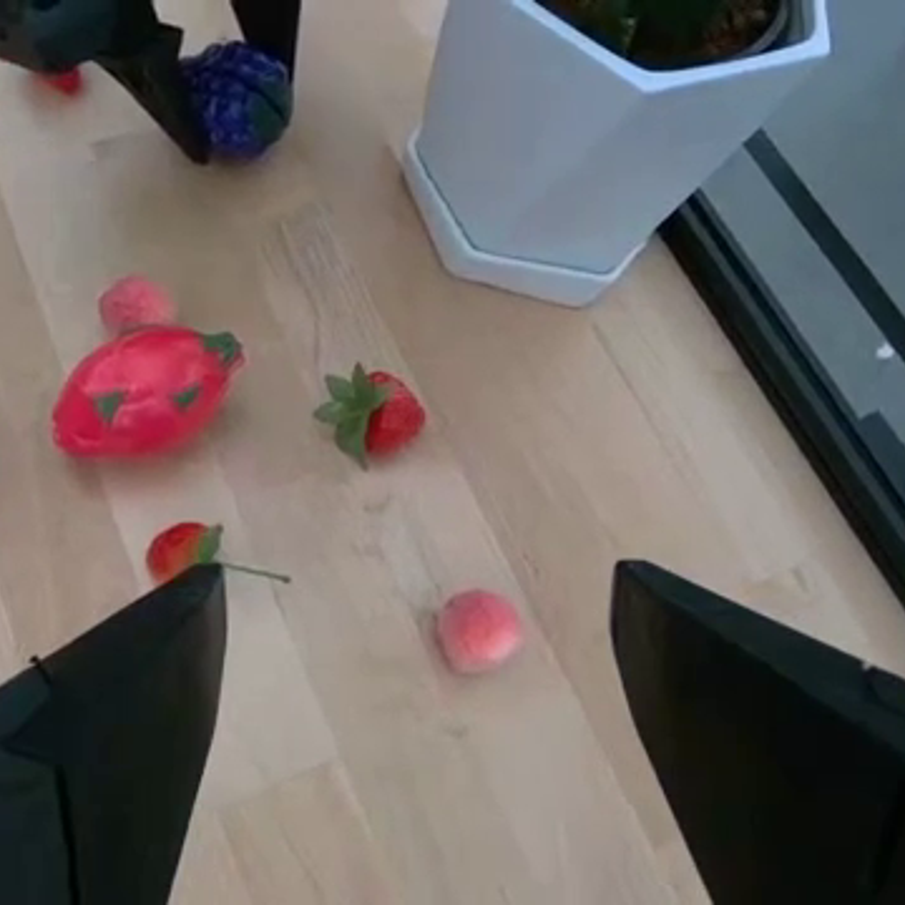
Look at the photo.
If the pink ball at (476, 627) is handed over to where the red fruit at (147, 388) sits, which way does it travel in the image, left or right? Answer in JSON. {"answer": "left"}
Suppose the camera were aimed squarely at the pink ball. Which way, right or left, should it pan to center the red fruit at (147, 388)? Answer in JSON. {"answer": "left"}
